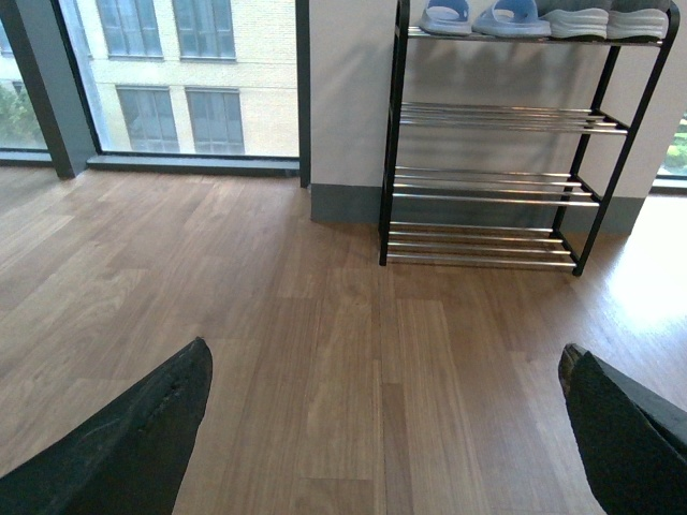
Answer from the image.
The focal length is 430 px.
Pixel (x=250, y=171) is at a depth of 153.4 cm.
In this photo, of pixel (x=166, y=150) and pixel (x=529, y=279), the more distant one is pixel (x=166, y=150).
The camera sees pixel (x=167, y=446) at a depth of 8.0 cm.
The depth of pixel (x=102, y=352) is 79.4 cm.
Pixel (x=102, y=352) lies at a distance from pixel (x=453, y=245) of about 84.4 cm.
